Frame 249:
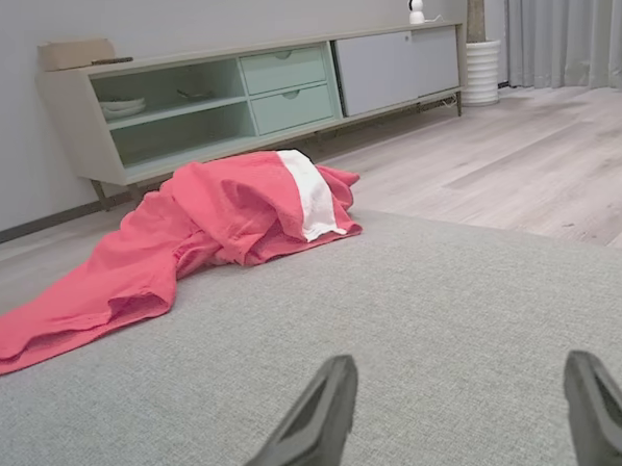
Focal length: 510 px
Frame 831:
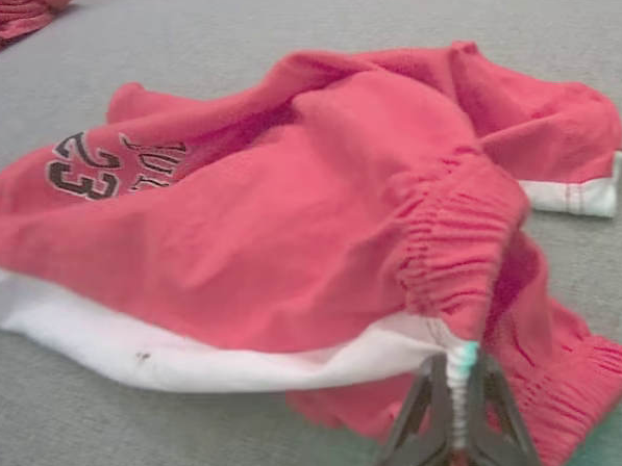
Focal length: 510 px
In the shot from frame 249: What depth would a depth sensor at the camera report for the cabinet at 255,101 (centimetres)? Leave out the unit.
226
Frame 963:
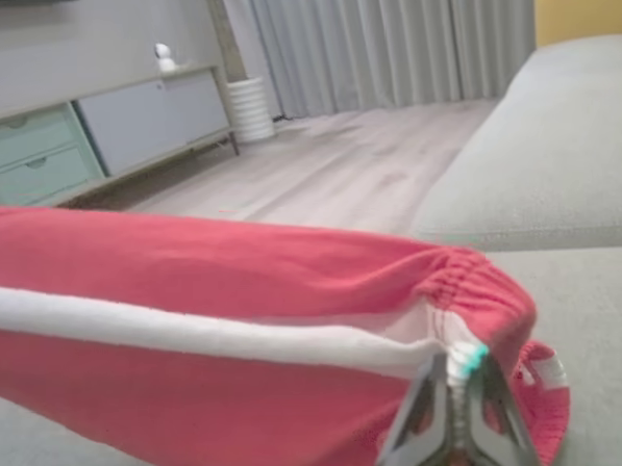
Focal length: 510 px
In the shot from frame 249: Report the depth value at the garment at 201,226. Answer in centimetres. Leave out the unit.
49
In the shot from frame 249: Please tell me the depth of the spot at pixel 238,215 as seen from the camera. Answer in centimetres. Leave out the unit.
48
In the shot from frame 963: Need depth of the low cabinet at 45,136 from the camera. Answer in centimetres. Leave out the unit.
236
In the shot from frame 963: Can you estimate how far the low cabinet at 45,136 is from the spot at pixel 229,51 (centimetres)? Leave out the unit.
156
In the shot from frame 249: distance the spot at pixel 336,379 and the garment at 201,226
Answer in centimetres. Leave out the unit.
40
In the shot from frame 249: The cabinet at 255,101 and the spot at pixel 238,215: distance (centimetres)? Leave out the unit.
184
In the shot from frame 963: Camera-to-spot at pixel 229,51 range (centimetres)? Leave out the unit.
363
